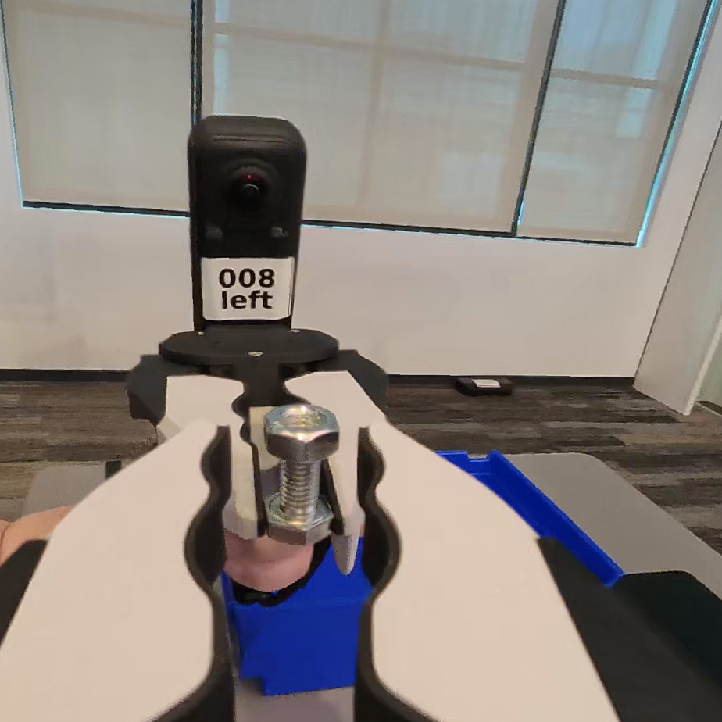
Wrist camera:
Question: Given pixel (41, 259) and pixel (389, 321), return the one farther from the camera.
A) pixel (389, 321)
B) pixel (41, 259)
Answer: A

Question: How far does the camera sit from pixel (338, 602)?
A) 5.1 ft
B) 1.4 ft
C) 2.6 ft
Answer: B

Question: Which is nearer to us in this shot, pixel (697, 403) or pixel (184, 277)?
A) pixel (697, 403)
B) pixel (184, 277)
Answer: B

Question: How far does pixel (81, 573) lie from the point of view of this shot?
A) 0.3 ft
B) 0.4 ft
Answer: A

